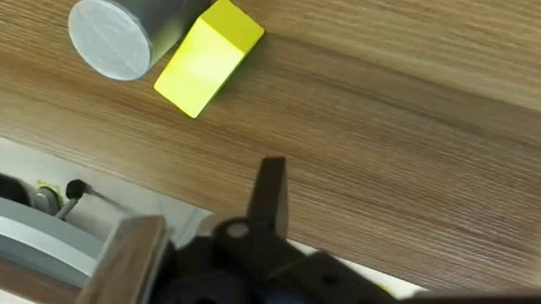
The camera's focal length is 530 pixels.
the table located at x=526, y=3 to the spot at x=487, y=301 straight line (centimeters): 18.0
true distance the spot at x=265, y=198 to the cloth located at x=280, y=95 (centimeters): Not in this picture
the spot at x=21, y=70 range from camera (centimeters): 37.5
yellow block pixel: x=207, y=63
the spot at x=161, y=156–the spot at x=293, y=157 distance (centimeters): 9.7
